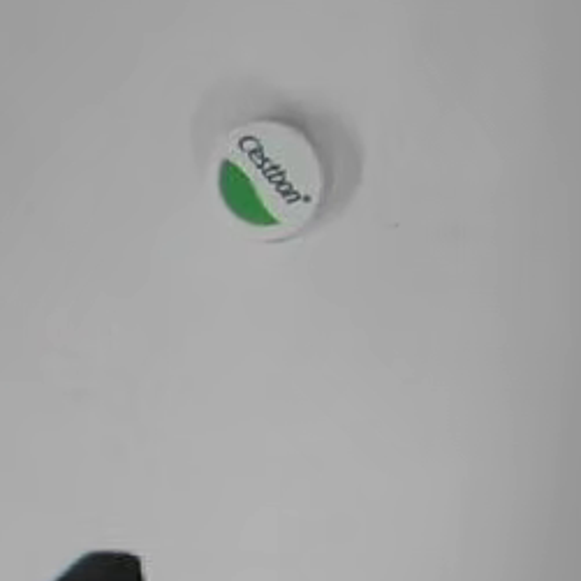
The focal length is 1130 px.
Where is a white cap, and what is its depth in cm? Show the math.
Location: (265, 163)
Opposite edges: (267, 121), (267, 239)
Size in the image = 239 - 121 = 118 px
Actual size ≈ 2.9 cm
Depth = focal length × actual size / size in the image = 1130 × 2.9 / 118 = 27.8 cm
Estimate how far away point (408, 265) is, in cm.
29.4
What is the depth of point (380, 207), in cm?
29.3
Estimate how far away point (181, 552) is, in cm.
30.9
